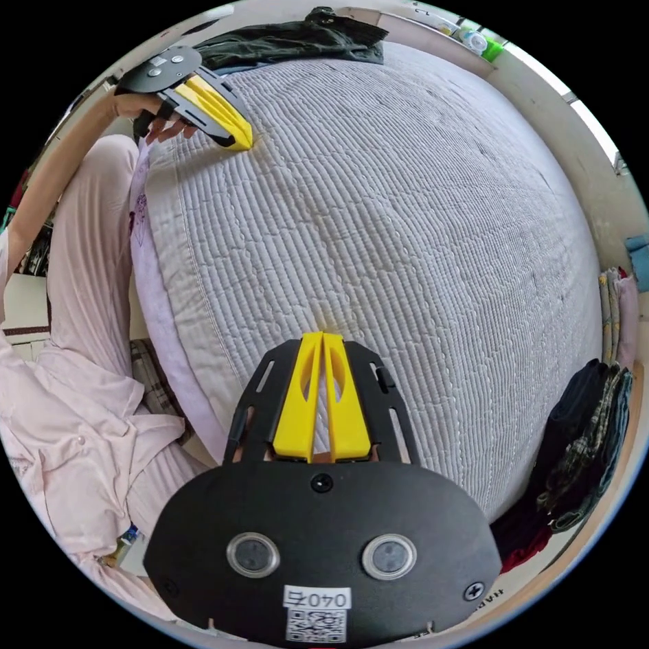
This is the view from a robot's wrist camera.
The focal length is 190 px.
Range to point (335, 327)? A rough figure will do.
17 centimeters.

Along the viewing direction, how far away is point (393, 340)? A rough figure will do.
17 centimeters.

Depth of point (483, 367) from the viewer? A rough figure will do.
18 centimeters.

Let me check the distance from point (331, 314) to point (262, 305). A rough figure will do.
6 centimeters.

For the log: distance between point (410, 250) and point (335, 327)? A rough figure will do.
11 centimeters.

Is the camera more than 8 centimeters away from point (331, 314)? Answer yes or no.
Yes.

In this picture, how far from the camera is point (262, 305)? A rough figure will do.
16 centimeters.

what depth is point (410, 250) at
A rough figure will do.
17 centimeters.

